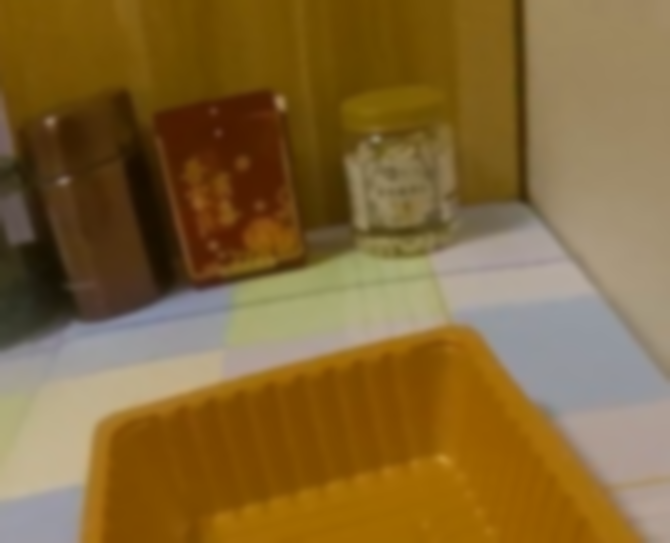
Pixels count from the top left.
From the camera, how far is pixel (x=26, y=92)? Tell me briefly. Looking through the camera, pixel (x=26, y=92) is about 69.5 cm away.
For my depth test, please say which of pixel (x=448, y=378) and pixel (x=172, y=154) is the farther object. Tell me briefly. Ranking pixel (x=448, y=378) and pixel (x=172, y=154) by depth, the farther comes out as pixel (x=172, y=154).
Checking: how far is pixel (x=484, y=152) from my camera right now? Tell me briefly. Relative to the camera, pixel (x=484, y=152) sits at a depth of 74.2 cm.
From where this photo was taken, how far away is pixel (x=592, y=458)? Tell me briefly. The distance from the camera to pixel (x=592, y=458) is 38.3 cm.
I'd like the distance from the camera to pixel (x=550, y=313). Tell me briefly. The estimated depth of pixel (x=550, y=313) from the camera is 53.9 cm.
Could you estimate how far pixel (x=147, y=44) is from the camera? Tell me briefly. Pixel (x=147, y=44) has a depth from the camera of 68.8 cm.
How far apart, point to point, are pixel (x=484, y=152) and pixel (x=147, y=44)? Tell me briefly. distance from pixel (x=484, y=152) to pixel (x=147, y=44) is roughly 34.9 cm
